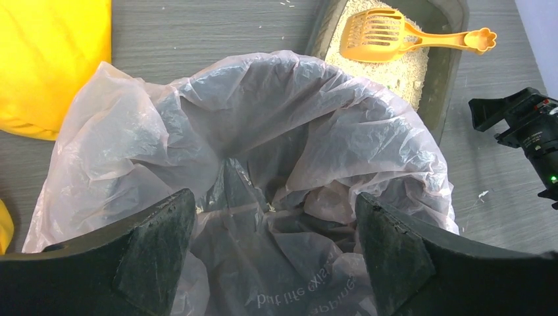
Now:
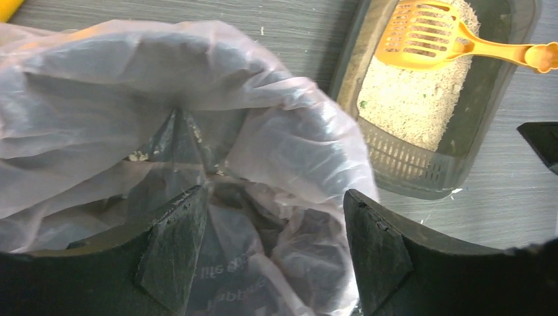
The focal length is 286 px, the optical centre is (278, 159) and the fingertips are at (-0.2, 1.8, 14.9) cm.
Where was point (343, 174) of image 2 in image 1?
[412, 140]
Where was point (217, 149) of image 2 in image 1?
[268, 185]
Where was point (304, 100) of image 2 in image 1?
[368, 91]
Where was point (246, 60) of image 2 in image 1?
[322, 69]
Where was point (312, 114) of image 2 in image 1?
[375, 101]
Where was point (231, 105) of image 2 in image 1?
[299, 120]
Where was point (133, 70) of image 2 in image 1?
[237, 94]
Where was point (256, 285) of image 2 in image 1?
[347, 289]
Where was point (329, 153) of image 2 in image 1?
[397, 126]
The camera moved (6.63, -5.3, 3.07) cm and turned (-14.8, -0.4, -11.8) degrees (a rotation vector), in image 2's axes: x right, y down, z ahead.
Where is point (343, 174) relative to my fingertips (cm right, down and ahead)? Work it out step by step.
In image 1: (412, 140)
Lens distortion: small
With the camera's turn undone = (412, 140) rotated by (14.8, 0.4, 11.8) degrees = (429, 93)
Disparity in x = 429 - 343 = 86 px
Pixels from centre = 429 - 278 = 151 px
Depth = (focal length × move right - pixels from centre × move ahead) / disparity = (286 × 6.63 - 151 × 3.07) / 86 = (1896.18 - 463.57) / 86 = 1432.61 / 86 = 16.7 cm
Right of the camera = (x - centre x) × depth / focal length = (343 - 278) × 16.7 / 286 = 3.8 cm
Down from the camera = (y - centre y) × depth / focal length = (174 - 159) × 16.7 / 286 = 0.9 cm
From the fingertips = (right, down, depth) - fingertips = (3.8, 0.9, 16.7) - (-0.2, 1.8, 14.9) = (4.0, -0.9, 1.8) cm
Would closing now pinch that exact spot? no
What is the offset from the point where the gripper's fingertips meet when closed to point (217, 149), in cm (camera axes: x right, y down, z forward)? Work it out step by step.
In image 1: (268, 185)
Lens distortion: small
With the camera's turn undone = (268, 185) rotated by (14.8, 0.4, 11.8) degrees = (272, 109)
Disparity in x = 272 - 217 = 55 px
Pixels from centre = 272 - 278 = -6 px
Depth = (focal length × move right - pixels from centre × move ahead) / disparity = (286 × 6.63 - (-6) × 3.07) / 55 = (1896.18 - (-18.42)) / 55 = 1914.6 / 55 = 34.8 cm
Right of the camera = (x - centre x) × depth / focal length = (217 - 278) × 34.8 / 286 = -7.4 cm
Down from the camera = (y - centre y) × depth / focal length = (149 - 159) × 34.8 / 286 = -1.2 cm
From the fingertips = (right, down, depth) - fingertips = (-7.4, -1.2, 34.8) - (-0.2, 1.8, 14.9) = (-7.2, -3.0, 19.9) cm
Would closing now pinch that exact spot? no
